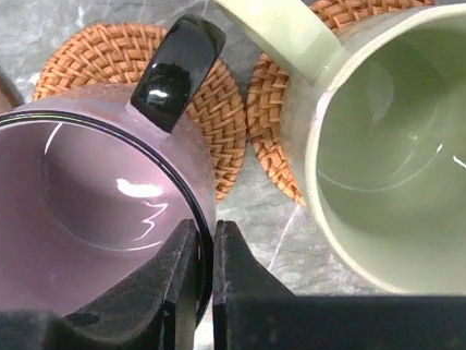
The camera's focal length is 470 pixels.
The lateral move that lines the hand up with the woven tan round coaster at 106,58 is 4.8 cm to the left.
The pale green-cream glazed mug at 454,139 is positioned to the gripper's right.
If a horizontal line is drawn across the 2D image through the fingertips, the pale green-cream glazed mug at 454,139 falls above it.
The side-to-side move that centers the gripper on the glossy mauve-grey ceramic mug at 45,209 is 7.0 cm to the left.
